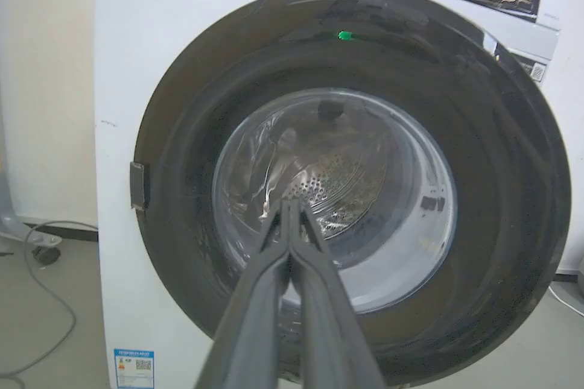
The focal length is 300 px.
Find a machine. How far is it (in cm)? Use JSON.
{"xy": [257, 108], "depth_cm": 38.1}
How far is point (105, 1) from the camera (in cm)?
32.3
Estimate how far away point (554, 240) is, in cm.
28.6
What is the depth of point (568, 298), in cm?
115.9
